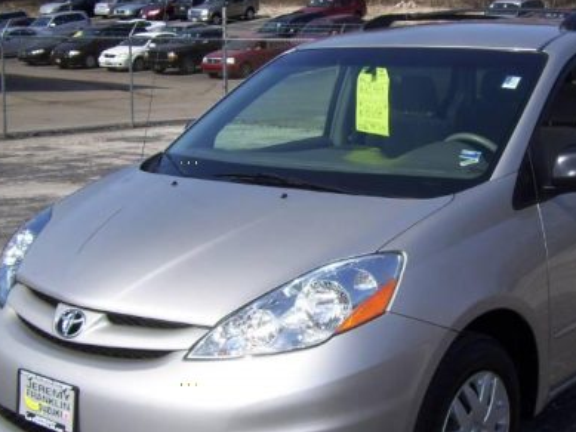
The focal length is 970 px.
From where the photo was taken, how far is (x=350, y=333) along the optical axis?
2899 mm

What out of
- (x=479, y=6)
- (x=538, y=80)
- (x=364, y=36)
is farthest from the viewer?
(x=479, y=6)

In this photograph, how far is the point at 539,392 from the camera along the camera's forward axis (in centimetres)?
362

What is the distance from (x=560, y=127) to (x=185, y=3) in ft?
168

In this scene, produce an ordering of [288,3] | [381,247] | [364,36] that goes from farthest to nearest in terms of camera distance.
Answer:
[288,3]
[364,36]
[381,247]

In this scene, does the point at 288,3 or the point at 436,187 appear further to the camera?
the point at 288,3

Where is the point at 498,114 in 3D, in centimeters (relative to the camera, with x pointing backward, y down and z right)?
(-386, -41, 85)

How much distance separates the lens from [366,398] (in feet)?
9.37

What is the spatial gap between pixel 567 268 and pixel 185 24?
3296 cm

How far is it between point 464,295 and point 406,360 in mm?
348

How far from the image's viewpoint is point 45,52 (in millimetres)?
36751

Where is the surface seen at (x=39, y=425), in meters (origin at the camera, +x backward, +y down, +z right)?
(-3.20, 0.68, -0.80)

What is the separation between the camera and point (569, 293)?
3694 mm

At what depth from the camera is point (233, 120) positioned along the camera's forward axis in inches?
182

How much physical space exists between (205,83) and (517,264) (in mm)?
26897

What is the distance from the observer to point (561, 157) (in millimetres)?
3622

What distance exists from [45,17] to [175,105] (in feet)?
70.8

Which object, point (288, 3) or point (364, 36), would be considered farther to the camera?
point (288, 3)

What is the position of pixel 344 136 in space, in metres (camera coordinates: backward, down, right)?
(-4.32, -0.35, 0.25)

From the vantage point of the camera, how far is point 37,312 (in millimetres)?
3309

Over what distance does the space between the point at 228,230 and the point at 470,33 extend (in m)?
1.72

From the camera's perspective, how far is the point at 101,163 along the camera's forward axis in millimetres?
12800

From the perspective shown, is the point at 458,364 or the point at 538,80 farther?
the point at 538,80
